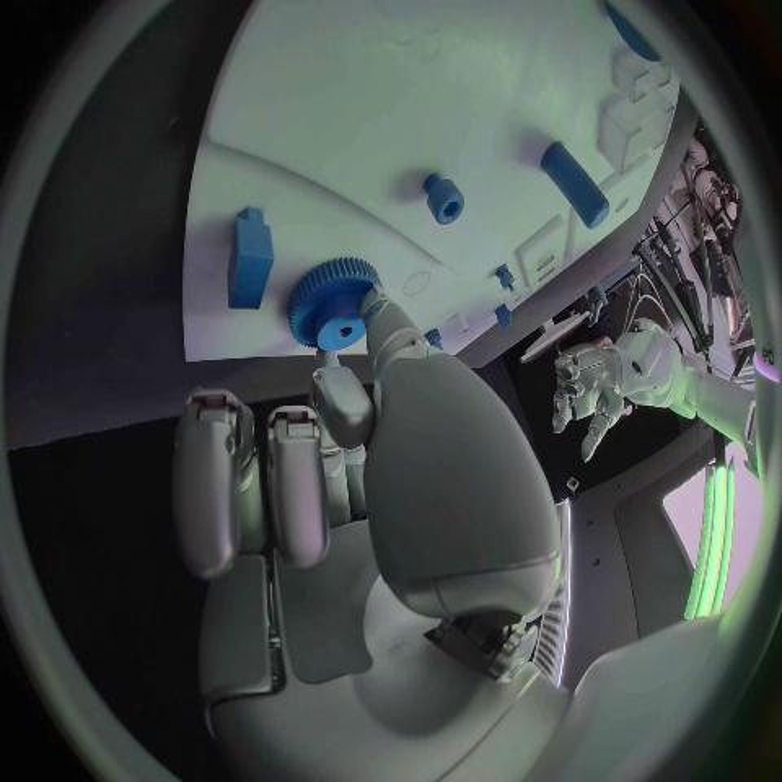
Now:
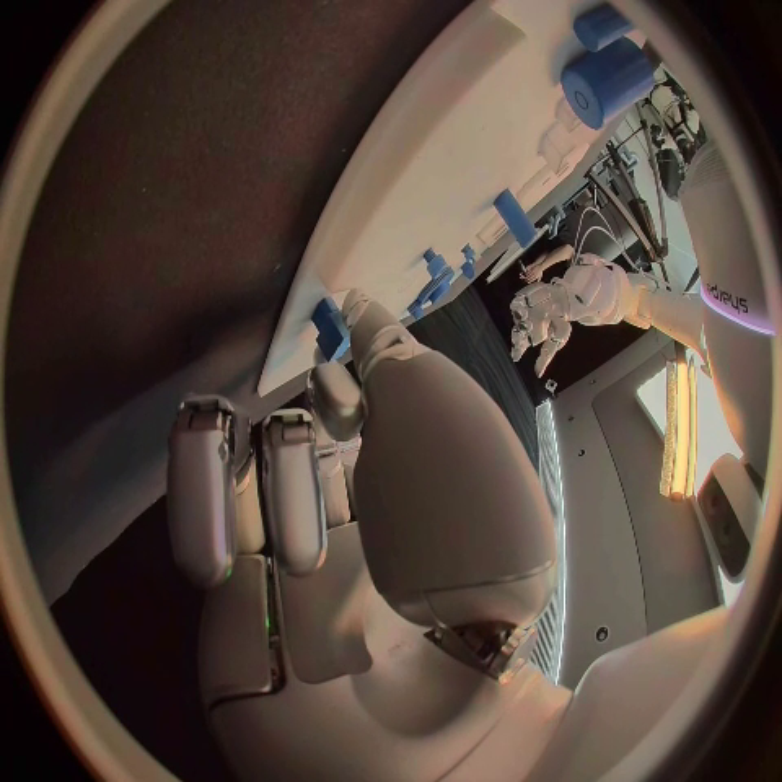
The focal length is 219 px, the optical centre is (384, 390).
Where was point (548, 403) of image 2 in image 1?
[567, 502]
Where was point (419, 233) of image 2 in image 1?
[416, 125]
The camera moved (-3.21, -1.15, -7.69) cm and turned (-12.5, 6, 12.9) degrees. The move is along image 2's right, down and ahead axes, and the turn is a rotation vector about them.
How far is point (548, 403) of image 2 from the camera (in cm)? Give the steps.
In image 1: (567, 502)
Lens distortion: too large to triangulate
Depth by eye ≈ 253.6 cm
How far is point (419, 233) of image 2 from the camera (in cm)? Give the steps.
In image 1: (416, 125)
Lens distortion: too large to triangulate
Depth by eye ≈ 11.4 cm
